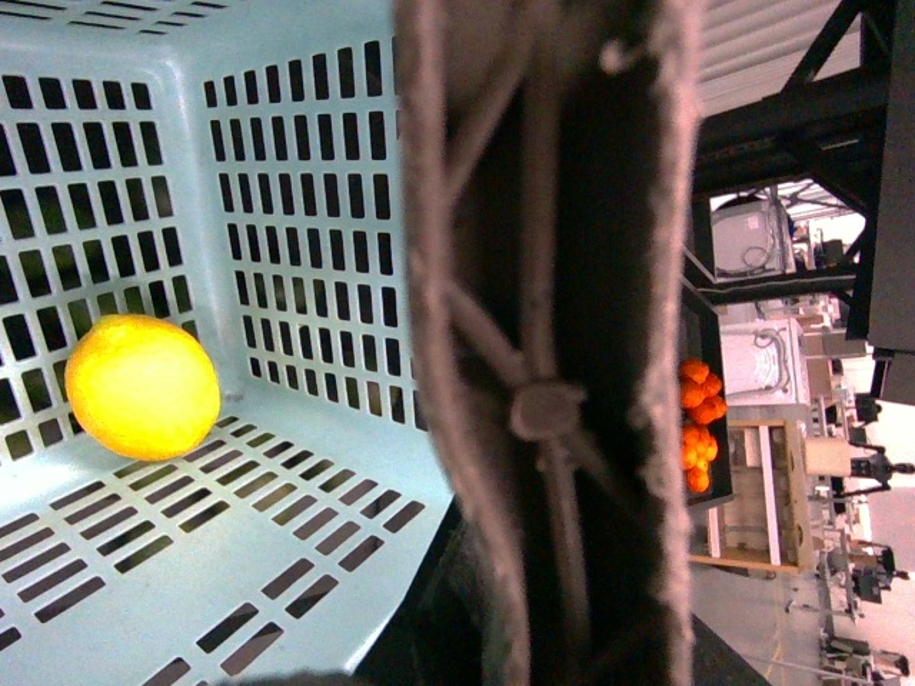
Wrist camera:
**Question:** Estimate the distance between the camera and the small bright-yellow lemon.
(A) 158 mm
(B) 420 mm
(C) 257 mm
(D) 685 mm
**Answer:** C

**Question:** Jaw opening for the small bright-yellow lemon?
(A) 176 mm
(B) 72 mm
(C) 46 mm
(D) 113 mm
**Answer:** B

